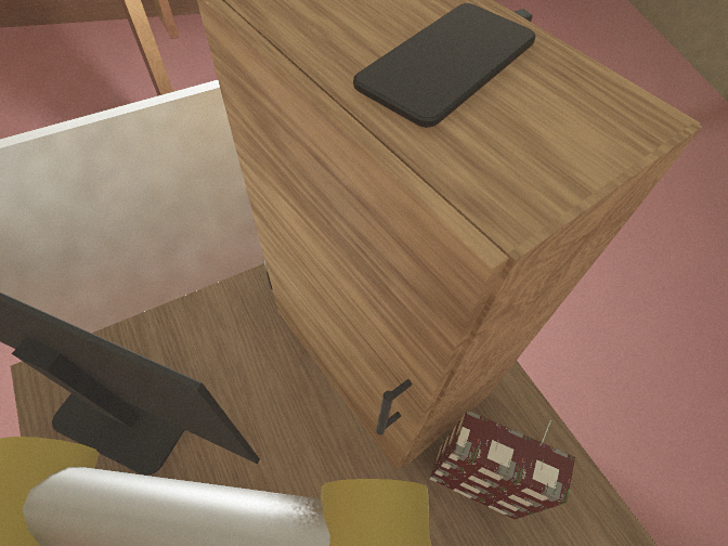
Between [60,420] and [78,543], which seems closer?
[78,543]

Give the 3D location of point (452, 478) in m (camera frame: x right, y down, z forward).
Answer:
(0.136, 0.316, 0.709)

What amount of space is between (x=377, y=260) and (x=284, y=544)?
8.54 inches

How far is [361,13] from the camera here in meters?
0.410

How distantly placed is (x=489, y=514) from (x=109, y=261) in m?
0.852

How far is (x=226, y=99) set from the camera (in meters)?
0.504

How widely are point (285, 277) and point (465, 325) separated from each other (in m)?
0.442

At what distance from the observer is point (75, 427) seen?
0.796 meters

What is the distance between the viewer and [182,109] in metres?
0.765

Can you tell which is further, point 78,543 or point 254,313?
point 254,313

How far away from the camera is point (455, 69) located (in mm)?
354

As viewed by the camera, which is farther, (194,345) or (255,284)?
(255,284)

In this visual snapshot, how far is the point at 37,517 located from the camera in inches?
12.67

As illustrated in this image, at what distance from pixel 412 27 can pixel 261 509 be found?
395mm

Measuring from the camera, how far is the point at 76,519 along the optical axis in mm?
315

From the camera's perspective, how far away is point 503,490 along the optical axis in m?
0.643

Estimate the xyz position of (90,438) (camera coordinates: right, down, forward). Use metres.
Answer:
(-0.465, 0.281, 0.787)
